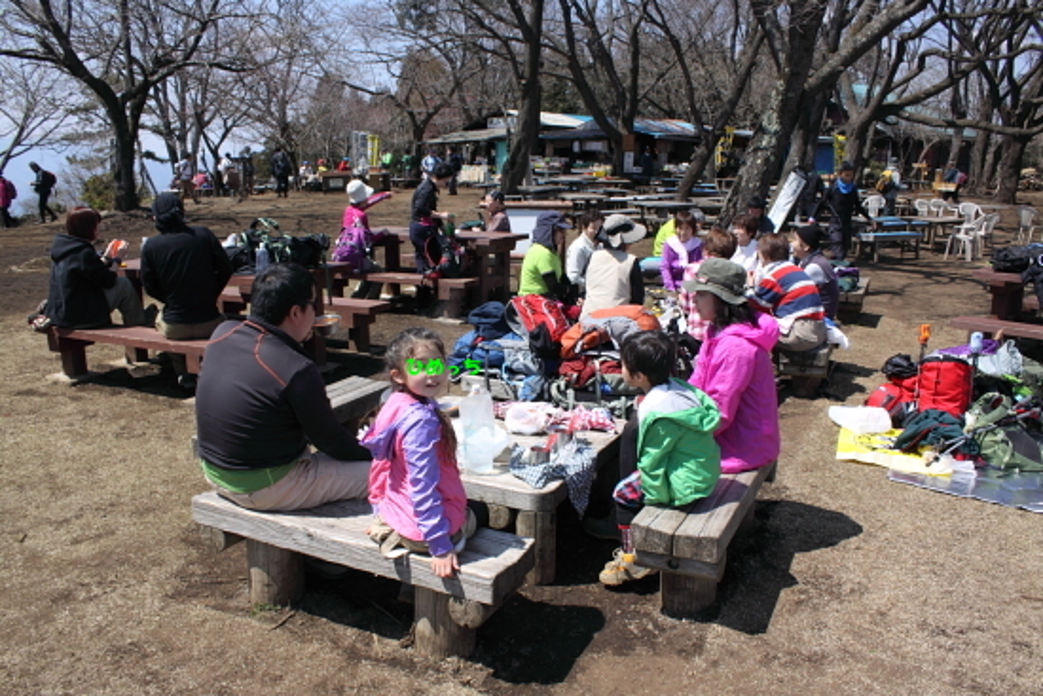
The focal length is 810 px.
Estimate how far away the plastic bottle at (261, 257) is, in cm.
703.5
